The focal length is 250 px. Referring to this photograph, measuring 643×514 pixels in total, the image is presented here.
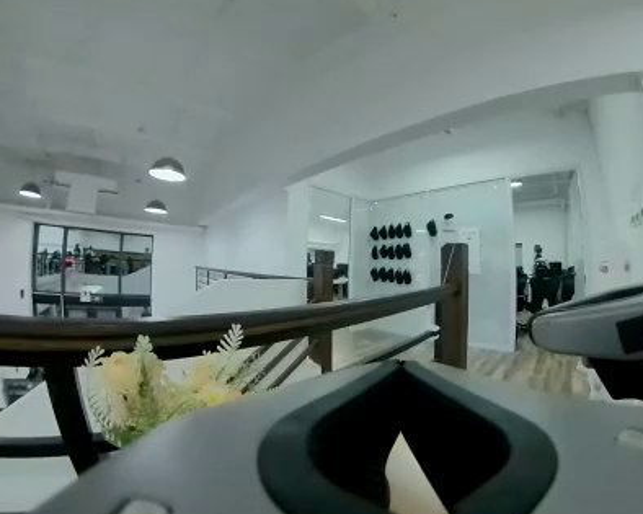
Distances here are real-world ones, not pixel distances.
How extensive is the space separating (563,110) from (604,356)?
146.17 inches

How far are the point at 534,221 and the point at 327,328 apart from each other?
157.10 inches

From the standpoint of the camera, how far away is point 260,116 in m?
3.440

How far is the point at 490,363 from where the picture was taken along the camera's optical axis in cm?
220.8

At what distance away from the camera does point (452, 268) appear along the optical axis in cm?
131.8

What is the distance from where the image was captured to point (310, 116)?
246.2 centimetres

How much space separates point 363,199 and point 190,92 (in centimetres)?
310.3

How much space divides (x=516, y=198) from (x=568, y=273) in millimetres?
1481

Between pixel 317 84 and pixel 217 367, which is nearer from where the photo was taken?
pixel 217 367

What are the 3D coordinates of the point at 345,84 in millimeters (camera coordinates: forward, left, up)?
(2081, -142, 1665)

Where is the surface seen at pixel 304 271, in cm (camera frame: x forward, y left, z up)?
(332.5, 22.9, -19.4)

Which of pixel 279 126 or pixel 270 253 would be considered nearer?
pixel 279 126

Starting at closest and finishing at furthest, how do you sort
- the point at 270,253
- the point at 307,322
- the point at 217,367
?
the point at 217,367
the point at 307,322
the point at 270,253

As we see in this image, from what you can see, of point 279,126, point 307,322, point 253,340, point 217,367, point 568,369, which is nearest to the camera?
point 217,367

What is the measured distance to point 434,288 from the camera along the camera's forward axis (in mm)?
1077

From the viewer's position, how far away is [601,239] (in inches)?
61.05

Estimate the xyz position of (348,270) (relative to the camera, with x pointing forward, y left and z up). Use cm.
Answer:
(420.2, -45.0, -22.5)

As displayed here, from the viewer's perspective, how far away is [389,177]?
3861mm

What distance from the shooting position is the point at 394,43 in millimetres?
1645

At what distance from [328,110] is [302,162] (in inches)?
23.26

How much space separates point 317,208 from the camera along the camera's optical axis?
12.777ft

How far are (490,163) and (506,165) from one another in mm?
227
